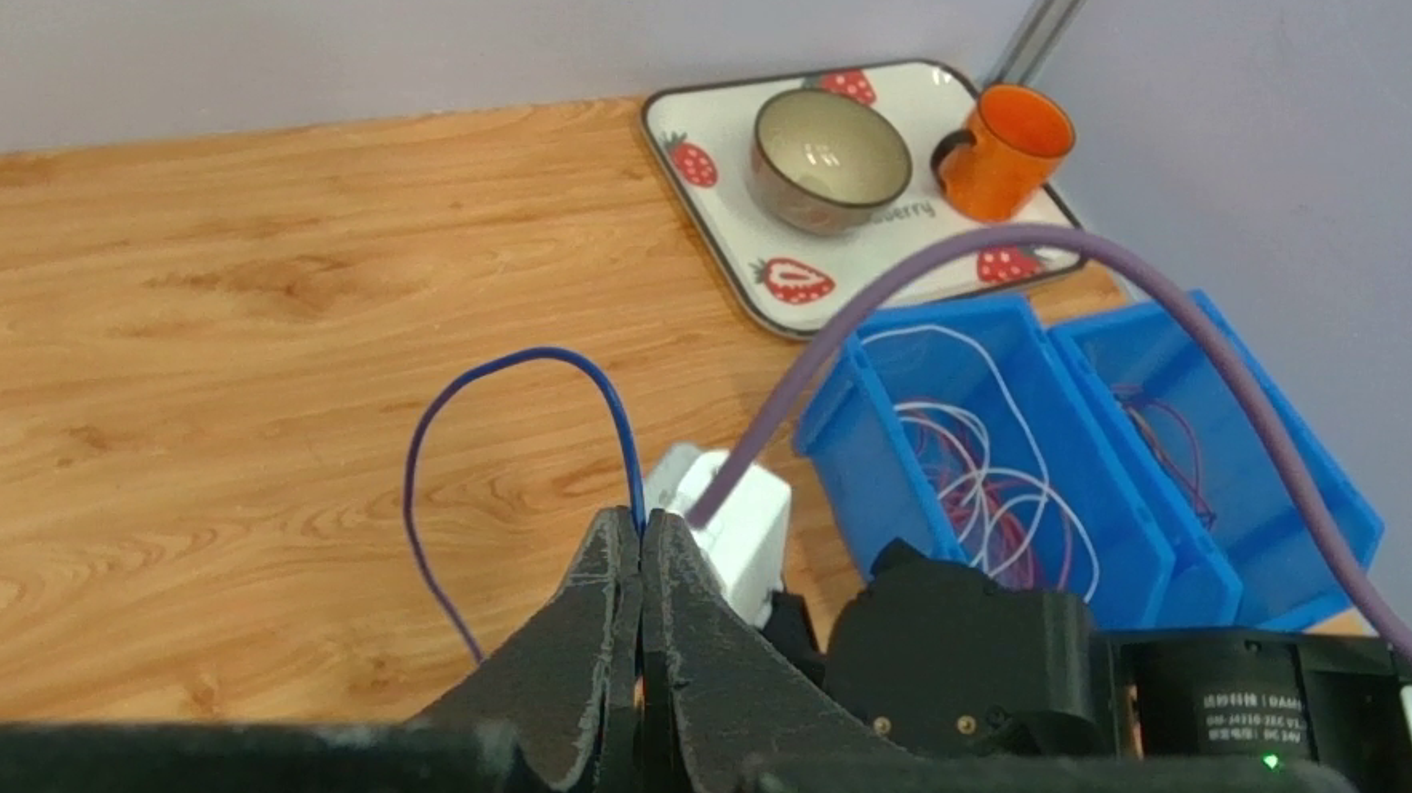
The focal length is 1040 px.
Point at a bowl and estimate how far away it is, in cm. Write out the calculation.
Location: (829, 171)
Opposite edges: (754, 139), (904, 189)
Size in pixels = √((904 − 754)² + (189 − 139)²) = 158 px
Real size ≈ 12.6 cm
Distance = focal length × real size / size in pixels = 1040 × 12.6 / 158 = 82.9 cm
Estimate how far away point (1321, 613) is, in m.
0.692
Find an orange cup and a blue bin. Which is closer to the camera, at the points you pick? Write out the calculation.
Orange cup: at (998, 155), depth ≈ 84.6 cm
Blue bin: at (963, 355), depth ≈ 71.5 cm
Comparison: 71.5 < 84.6
Closer: blue bin
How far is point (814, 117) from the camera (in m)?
0.847
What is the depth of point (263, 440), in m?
0.641
